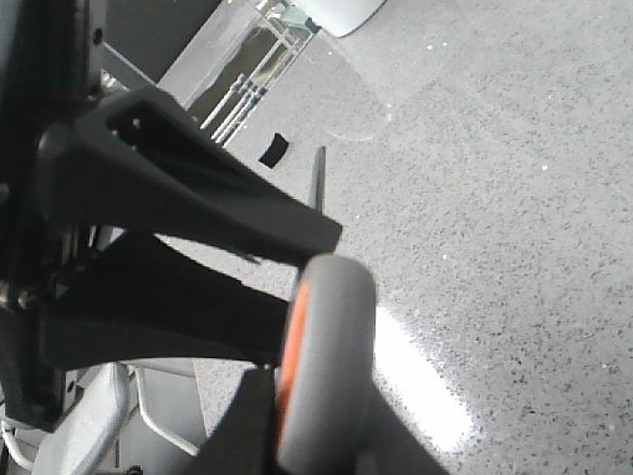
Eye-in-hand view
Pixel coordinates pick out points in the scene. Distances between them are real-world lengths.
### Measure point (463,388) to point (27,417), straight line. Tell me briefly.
9.5 inches

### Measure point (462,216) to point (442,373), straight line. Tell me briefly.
5.1 inches

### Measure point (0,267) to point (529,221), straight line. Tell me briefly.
12.8 inches

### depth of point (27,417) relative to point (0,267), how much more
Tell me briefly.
Looks like 1.6 inches.

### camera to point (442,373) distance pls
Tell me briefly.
15.1 inches from the camera.

